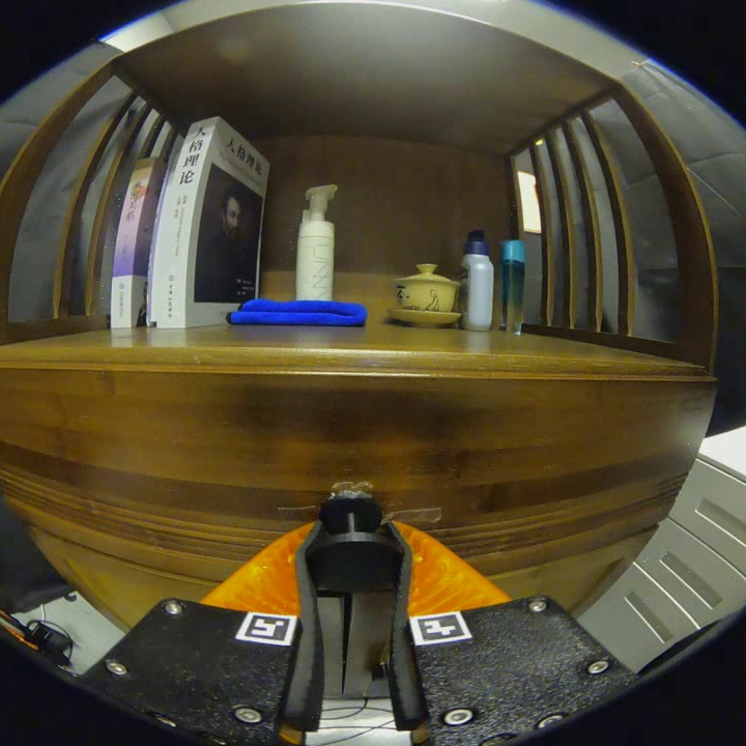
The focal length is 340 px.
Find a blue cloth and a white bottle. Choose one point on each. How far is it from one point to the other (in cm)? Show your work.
Blue cloth: pixel (259, 312), depth ≈ 32.4 cm
White bottle: pixel (315, 262), depth ≈ 35.6 cm
Offset across the image ≈ 9.0 cm
Depth offset = 35.6 - 32.4 = 3.2 cm
Straight-line distance = √(offset across the image² + depth offset²) = √(9.0² + 3.2²) = 9.6 cm
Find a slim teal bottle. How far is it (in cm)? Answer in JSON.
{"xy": [513, 247], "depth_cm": 36.8}
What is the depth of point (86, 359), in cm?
12.5
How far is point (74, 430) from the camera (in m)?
0.131
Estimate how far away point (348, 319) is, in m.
0.325
